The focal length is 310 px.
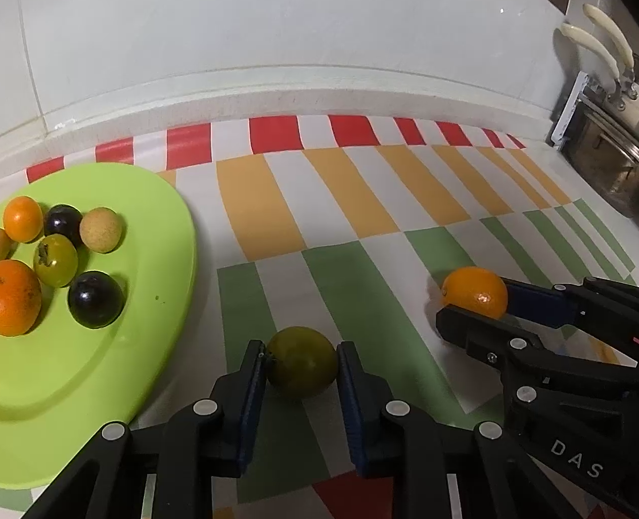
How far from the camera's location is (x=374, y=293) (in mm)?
162

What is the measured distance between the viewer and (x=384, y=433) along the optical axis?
7.4 cm

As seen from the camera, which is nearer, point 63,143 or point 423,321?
point 423,321

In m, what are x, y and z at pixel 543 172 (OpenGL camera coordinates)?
(0.295, 0.116, -0.319)

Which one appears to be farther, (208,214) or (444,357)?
(208,214)

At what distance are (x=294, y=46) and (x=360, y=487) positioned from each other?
306 mm

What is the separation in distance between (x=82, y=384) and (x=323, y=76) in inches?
11.60

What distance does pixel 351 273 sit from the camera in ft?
0.55

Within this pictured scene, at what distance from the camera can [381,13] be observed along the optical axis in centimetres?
22.1

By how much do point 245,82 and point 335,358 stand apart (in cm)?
23.4

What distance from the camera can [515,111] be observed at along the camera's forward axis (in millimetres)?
359

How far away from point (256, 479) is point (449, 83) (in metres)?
0.41

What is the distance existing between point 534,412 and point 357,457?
5.4 cm

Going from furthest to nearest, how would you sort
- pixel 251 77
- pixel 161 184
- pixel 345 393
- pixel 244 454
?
pixel 251 77
pixel 161 184
pixel 345 393
pixel 244 454

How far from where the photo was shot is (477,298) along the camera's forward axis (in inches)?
5.28

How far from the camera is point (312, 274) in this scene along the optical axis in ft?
0.54

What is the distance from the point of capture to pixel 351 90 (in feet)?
0.86

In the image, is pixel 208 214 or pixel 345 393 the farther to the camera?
pixel 208 214

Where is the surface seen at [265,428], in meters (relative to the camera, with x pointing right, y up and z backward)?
(-0.021, -0.067, -0.109)

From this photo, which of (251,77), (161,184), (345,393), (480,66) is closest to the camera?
(345,393)

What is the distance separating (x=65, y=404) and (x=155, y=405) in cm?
4.3

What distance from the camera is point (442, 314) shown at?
0.14 meters

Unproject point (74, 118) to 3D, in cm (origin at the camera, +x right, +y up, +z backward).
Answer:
(-20.5, 12.3, -18.1)
